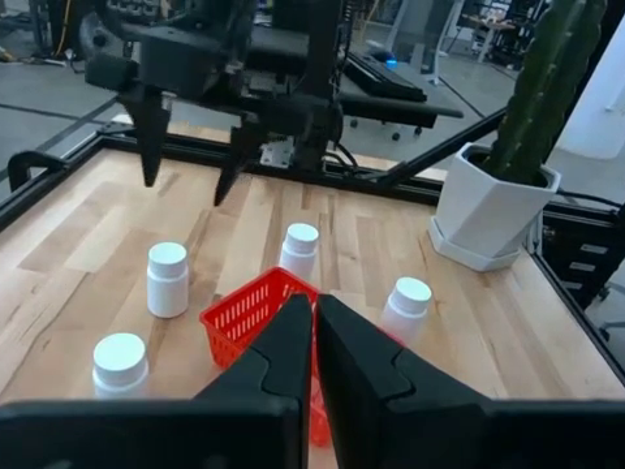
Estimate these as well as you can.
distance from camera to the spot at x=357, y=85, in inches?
About 45.0in.
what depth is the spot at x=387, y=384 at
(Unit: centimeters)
About 6.2cm.
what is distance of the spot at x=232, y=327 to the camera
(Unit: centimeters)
About 39.6cm.
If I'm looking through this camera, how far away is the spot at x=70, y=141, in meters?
About 2.633m.
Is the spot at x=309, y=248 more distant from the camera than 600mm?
No.
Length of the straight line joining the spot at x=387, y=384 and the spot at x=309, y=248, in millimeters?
About 409mm.
